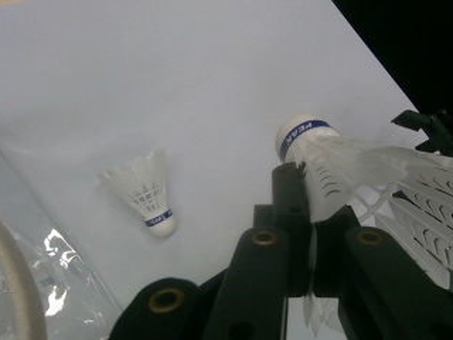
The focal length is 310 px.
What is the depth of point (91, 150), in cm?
29.5
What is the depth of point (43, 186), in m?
0.269
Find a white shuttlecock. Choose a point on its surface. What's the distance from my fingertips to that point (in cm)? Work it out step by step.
Where the fingertips would meet: pixel (297, 187), depth ≈ 11.2 cm
White shuttlecock: pixel (135, 179), depth ≈ 25.9 cm
Forward = object depth - fingertip depth = 25.9 - 11.2 = 14.7 cm
Right of the fingertips ≈ -12.3 cm
Down from the fingertips ≈ 0.2 cm
Straight-line distance = sqrt(forward^2 + right^2 + down^2) = sqrt(14.7^2 + (-12.3)^2 + 0.2^2) = 19.2 cm
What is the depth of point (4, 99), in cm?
27.6
